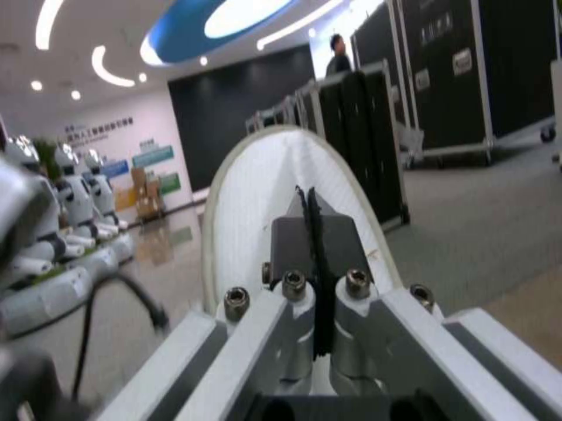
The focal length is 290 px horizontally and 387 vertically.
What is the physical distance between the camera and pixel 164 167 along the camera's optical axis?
6.007 m

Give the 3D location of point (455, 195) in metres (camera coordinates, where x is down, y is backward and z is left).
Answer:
(-0.070, -1.858, -1.130)

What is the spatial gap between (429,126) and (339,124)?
4.561ft

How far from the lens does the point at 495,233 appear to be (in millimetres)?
1249

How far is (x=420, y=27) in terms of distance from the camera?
2.392 meters

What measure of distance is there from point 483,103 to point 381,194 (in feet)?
3.692

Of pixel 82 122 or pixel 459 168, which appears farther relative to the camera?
pixel 82 122

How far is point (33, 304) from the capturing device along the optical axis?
208.4 centimetres

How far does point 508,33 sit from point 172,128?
562.5 centimetres

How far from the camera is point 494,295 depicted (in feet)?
2.990

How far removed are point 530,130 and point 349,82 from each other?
165.8cm

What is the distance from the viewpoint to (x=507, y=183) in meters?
1.720

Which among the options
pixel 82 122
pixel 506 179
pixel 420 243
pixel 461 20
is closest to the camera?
pixel 420 243

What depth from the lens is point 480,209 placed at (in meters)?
1.540

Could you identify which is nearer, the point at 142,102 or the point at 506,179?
the point at 506,179

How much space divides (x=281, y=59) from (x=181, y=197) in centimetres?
309.8

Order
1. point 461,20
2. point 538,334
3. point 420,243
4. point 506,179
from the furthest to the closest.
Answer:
point 461,20 > point 506,179 > point 420,243 > point 538,334

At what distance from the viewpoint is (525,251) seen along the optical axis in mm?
1062

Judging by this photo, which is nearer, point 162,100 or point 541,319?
point 541,319

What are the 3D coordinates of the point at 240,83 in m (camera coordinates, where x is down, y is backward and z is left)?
(-2.001, -5.995, 0.910)

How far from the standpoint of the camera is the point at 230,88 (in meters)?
5.979

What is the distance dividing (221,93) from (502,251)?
567.2cm

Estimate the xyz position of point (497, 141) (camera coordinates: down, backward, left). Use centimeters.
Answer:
(-37.5, -209.1, -158.5)
